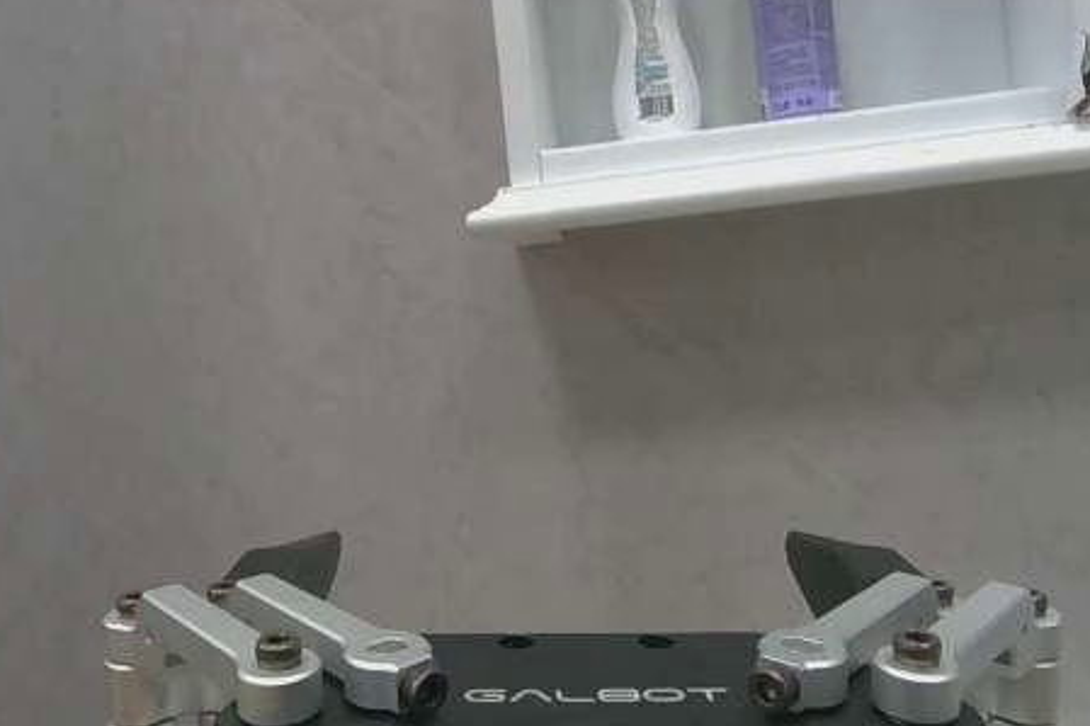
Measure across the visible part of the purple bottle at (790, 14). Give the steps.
Actual size ≈ 4.0 cm
Edge pixels: (756, 18), (831, 11)
Size in the image = √((831 − 756)² + (18 − 11)²) = 75 px
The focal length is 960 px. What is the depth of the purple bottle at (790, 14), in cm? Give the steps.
Depth = focal length × actual size ÷ size in the image = 960 × 4.0 ÷ 75 = 51.2 cm
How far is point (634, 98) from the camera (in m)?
0.54
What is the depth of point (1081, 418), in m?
0.56
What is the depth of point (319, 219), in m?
0.64
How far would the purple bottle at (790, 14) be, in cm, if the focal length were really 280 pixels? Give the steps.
Depth = focal length × actual size ÷ size in the image = 280 × 4.0 ÷ 75 = 14.9 cm
